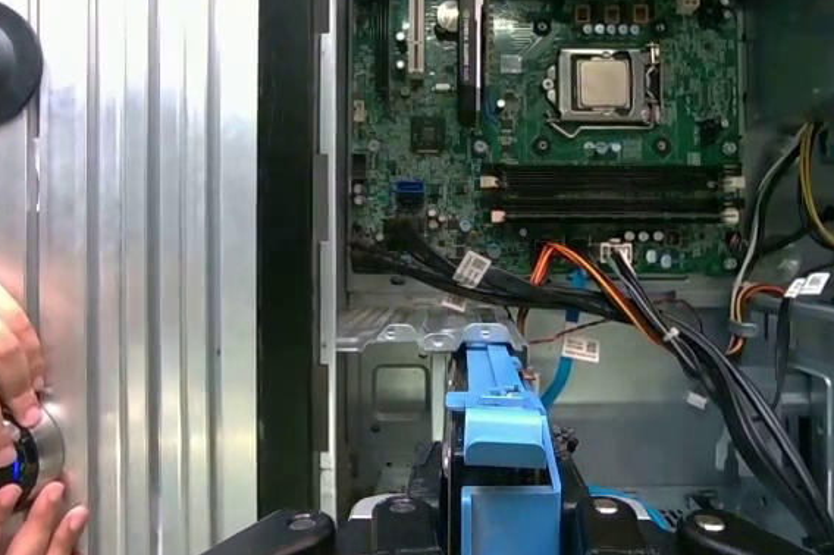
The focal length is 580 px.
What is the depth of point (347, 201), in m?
0.354
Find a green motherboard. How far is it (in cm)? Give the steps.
Position in the image: (611, 0)
Edge pixels: (353, 82), (739, 82)
Apparent size = 739 - 353 = 386 px
Physical size ≈ 24.2 cm
Distance from the camera = focal length · physical size / apparent size = 580 · 24.2 / 386 = 36.4 cm
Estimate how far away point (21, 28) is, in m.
0.375
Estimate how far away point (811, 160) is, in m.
0.373
